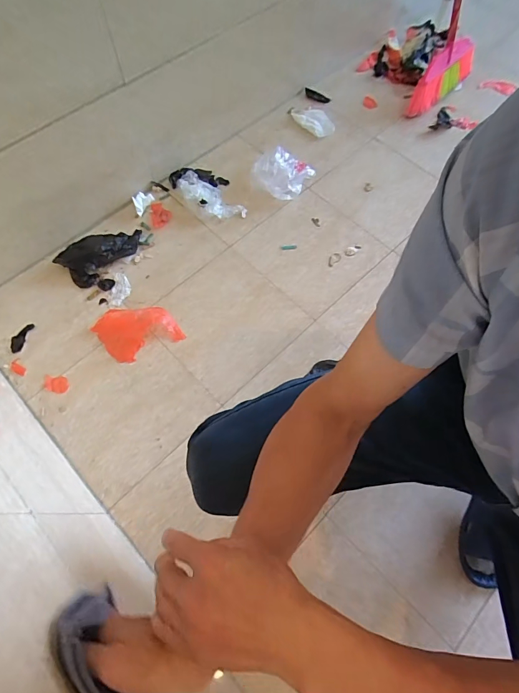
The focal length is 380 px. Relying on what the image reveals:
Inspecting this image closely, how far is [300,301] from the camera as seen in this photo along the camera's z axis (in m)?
0.905

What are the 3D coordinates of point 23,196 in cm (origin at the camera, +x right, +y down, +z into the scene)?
(-49.7, -31.6, 79.3)

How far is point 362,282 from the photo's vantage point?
0.930 metres

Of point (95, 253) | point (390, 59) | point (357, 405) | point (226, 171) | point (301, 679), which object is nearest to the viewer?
point (301, 679)

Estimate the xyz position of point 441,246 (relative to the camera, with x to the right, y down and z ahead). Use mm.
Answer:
(114, -62, 235)

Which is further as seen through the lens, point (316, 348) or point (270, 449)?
point (316, 348)

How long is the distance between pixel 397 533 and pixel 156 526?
17.86 inches

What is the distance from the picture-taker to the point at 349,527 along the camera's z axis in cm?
71.1

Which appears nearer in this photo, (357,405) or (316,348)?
(357,405)

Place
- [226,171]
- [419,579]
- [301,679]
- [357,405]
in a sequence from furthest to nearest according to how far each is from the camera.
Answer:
[226,171], [419,579], [357,405], [301,679]

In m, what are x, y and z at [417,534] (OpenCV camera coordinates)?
(0.297, 0.354, 0.710)

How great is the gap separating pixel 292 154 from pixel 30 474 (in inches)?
38.63

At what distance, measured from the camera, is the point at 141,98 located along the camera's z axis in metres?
0.831

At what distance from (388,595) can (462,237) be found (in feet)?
2.258

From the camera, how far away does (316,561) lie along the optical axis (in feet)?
2.269

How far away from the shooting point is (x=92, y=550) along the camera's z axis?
1.786ft

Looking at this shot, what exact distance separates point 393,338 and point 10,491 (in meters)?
0.486

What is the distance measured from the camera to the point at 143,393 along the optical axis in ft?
2.657

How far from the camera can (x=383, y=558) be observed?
2.263ft

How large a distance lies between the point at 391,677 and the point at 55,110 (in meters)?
0.945

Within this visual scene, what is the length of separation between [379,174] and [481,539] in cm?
92.0

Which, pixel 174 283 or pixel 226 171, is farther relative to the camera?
pixel 226 171

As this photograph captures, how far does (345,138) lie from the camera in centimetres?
112.0
